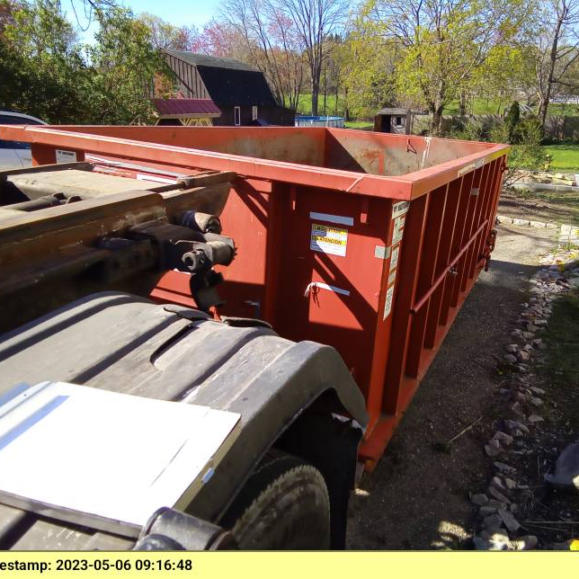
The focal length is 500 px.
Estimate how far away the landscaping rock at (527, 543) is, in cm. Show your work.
Edges: (513, 543), (538, 541)
Actual span ≈ 14.7 cm
Span in pixels = sqrt((538 - 513)^2 + (543 - 541)^2) = 25 px
Distance from the camera = focal length * actual span / span in pixels = 500 * 14.7 / 25 = 294.0 cm
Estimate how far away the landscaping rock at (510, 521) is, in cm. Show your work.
Edges: (500, 509), (516, 531)
Actual span ≈ 16.9 cm
Span in pixels = sqrt((516 - 500)^2 + (531 - 509)^2) = 27 px
Distance from the camera = focal length * actual span / span in pixels = 500 * 16.9 / 27 = 313.0 cm
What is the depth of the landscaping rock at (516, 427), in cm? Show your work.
Edges: (503, 426), (527, 426)
Actual span ≈ 19.3 cm
Span in pixels = 527 - 503 = 24 px
Distance from the camera = focal length * actual span / span in pixels = 500 * 19.3 / 24 = 402.1 cm
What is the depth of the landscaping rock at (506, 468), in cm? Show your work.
Edges: (493, 465), (516, 469)
Actual span ≈ 17.2 cm
Span in pixels = sqrt((516 - 493)^2 + (469 - 465)^2) = 23 px
Distance from the camera = focal length * actual span / span in pixels = 500 * 17.2 / 23 = 373.9 cm
